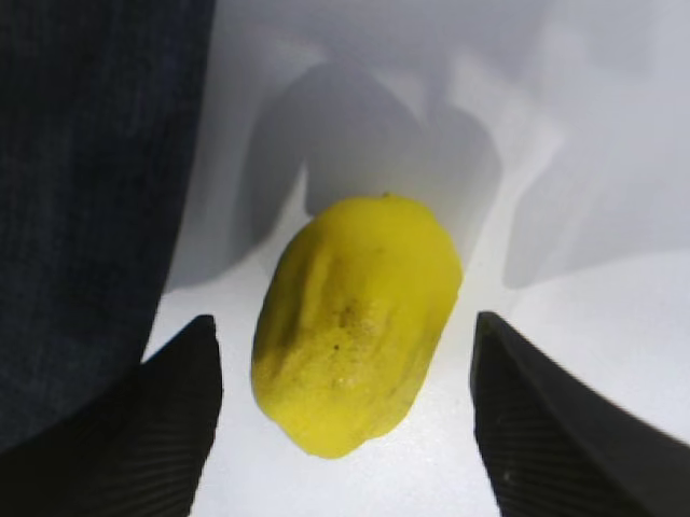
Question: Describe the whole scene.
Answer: A yellow, slightly lumpy fruit that looks like a lemon rests on a pale, whitish surface, with soft shadows around it. Two dark gripper fingers reach in from the bottom corners on either side of it. A dark, textured strip that looks like fabric runs along the left side.

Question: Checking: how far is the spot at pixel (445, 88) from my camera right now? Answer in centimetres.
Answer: 14.1 cm.

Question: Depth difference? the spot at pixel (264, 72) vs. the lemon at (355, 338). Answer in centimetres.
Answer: 4.1 cm.

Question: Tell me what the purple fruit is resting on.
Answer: The fruit is yellow, not purple; it's on a pale, whitish surface.

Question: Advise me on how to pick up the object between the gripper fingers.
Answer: Close the fingers gently around its middle from both sides, firmly enough to stop the rounded shape from slipping but without squashing it.

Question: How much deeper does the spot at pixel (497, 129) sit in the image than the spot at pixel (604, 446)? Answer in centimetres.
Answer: 7.1 cm.

